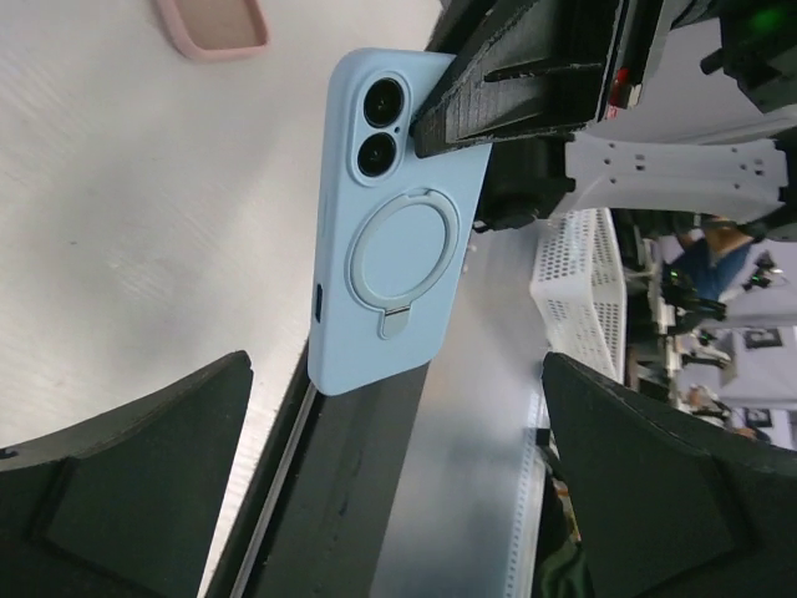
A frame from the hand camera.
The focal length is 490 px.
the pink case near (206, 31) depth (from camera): 11.8 in
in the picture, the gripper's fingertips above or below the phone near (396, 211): below
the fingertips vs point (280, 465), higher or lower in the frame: higher
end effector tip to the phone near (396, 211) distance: 2.7 in
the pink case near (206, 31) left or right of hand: left
